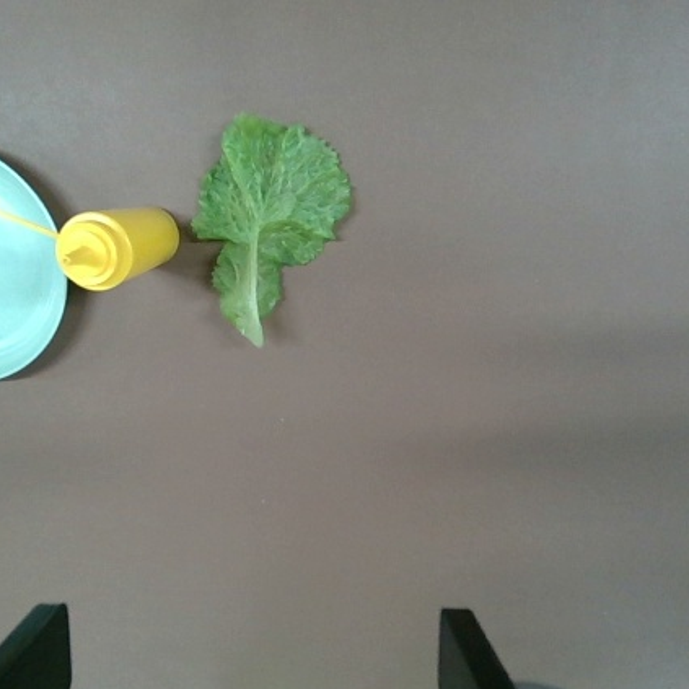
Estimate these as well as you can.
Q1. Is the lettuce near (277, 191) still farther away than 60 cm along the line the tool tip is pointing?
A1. No

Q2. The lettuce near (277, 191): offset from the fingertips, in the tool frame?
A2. 0.5 cm left, 17.8 cm up, 34.7 cm forward

